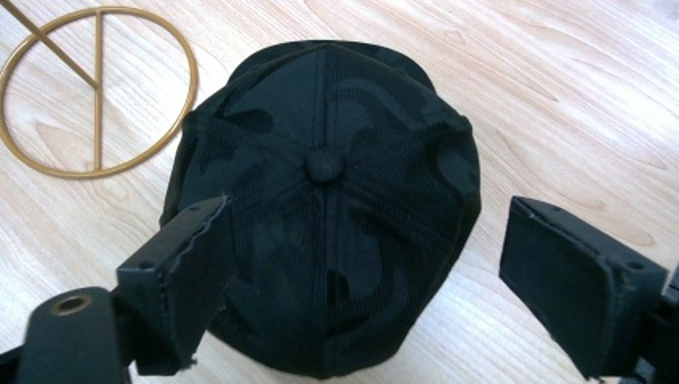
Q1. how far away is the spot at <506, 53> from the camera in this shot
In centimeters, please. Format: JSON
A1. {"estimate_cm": 30.9}

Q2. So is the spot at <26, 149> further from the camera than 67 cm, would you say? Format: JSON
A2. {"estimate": false}

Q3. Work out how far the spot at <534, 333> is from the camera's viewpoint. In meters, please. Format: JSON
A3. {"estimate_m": 0.241}

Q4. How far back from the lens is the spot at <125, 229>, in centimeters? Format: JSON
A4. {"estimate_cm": 26.2}

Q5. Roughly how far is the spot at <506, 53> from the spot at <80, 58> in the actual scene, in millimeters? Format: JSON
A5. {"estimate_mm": 377}

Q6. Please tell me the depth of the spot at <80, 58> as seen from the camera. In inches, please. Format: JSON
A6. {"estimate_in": 12.0}

